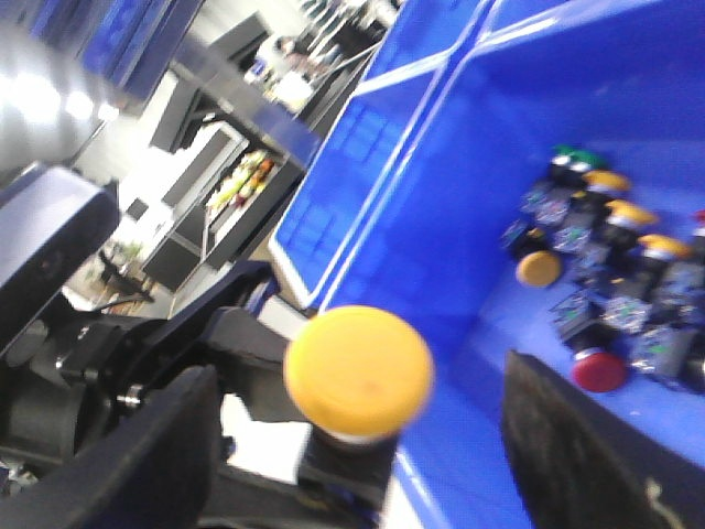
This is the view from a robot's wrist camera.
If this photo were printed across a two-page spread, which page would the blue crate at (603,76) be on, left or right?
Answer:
Right
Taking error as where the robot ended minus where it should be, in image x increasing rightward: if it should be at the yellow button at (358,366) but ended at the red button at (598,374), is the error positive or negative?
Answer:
Positive
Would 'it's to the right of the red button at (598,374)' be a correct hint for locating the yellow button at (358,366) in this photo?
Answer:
No
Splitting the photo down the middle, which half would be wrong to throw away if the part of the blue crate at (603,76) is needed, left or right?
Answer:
Right
